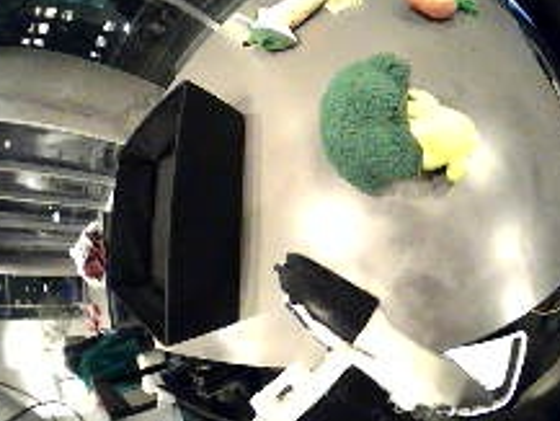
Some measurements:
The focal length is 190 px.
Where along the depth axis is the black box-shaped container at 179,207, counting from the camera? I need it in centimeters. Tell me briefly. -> The estimated depth of the black box-shaped container at 179,207 from the camera is 22.1 cm.
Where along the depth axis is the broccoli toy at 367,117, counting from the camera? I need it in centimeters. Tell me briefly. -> The estimated depth of the broccoli toy at 367,117 from the camera is 15.1 cm.
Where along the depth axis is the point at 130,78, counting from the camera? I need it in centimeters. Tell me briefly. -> The estimated depth of the point at 130,78 from the camera is 115.3 cm.
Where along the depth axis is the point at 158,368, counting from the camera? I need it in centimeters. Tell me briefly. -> The estimated depth of the point at 158,368 from the camera is 92.3 cm.
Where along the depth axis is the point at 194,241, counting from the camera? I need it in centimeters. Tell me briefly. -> The estimated depth of the point at 194,241 from the camera is 23.8 cm.
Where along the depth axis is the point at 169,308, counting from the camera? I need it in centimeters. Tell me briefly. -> The estimated depth of the point at 169,308 from the camera is 19.1 cm.
